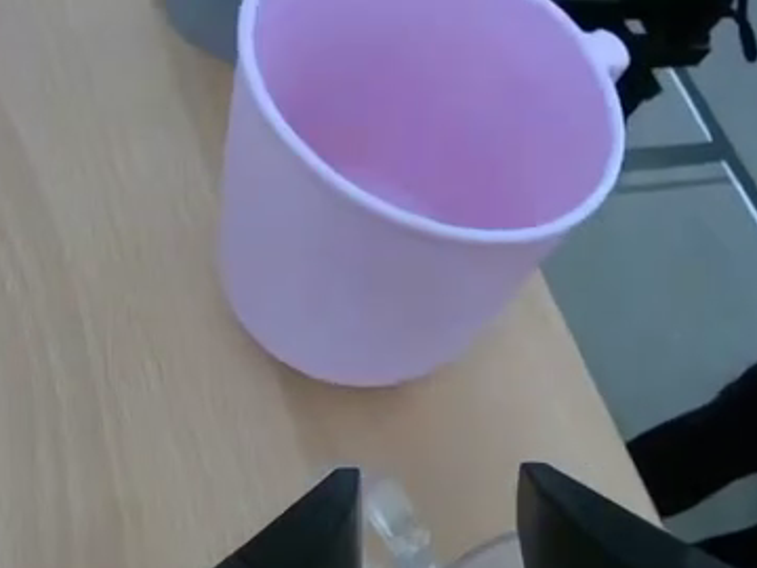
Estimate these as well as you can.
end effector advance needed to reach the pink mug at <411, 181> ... 11.3 centimetres
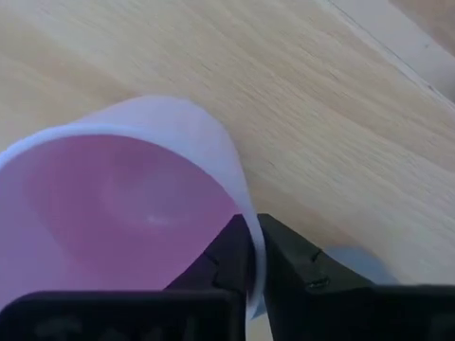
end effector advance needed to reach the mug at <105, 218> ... 3.2 centimetres
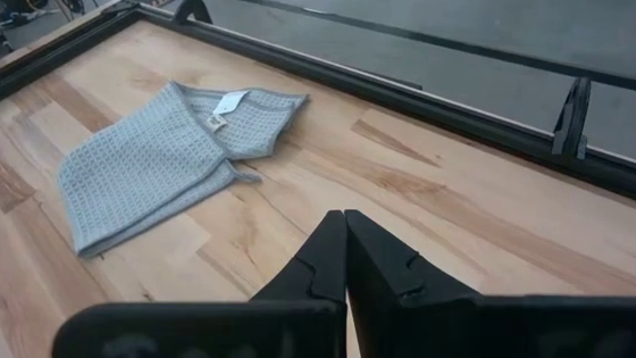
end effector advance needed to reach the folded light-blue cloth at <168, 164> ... 28.4 centimetres
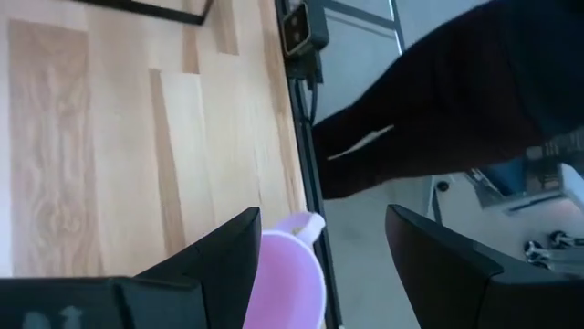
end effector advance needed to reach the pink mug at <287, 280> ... 8.7 centimetres
